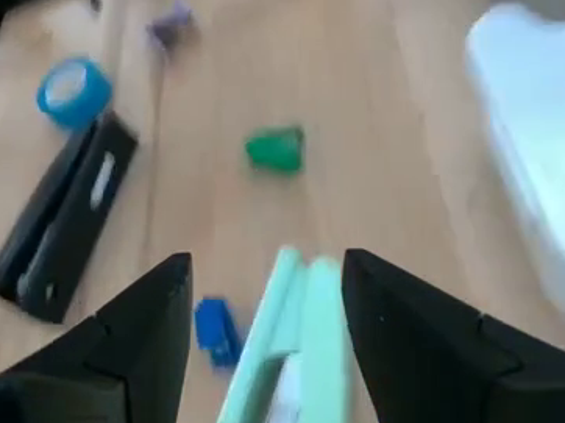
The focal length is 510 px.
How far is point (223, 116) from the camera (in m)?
0.382
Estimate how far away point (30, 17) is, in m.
0.583
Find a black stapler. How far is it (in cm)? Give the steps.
Position in the image: (33, 280)
Edge pixels: (20, 306), (115, 116)
Size in pixels = sqrt((115 - 20)^2 + (306 - 116)^2) = 212 px
Actual size: about 15.0 cm
Distance from the camera = focal length * actual size / size in pixels = 510 * 15.0 / 212 = 36.1 cm
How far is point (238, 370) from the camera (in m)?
0.247
